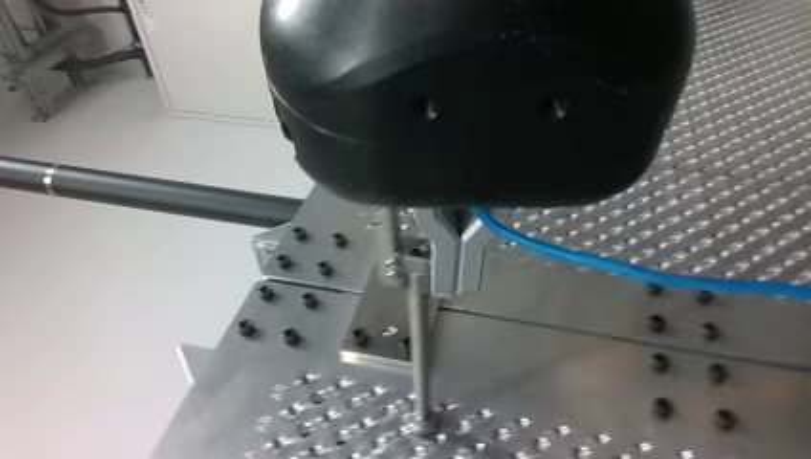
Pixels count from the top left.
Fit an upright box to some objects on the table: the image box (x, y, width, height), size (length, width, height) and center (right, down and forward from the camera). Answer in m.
1. metal rod: [407, 273, 27, 161]; [0.009, 0.007, 0.112]; [0.008, 0.063, 0.269] m

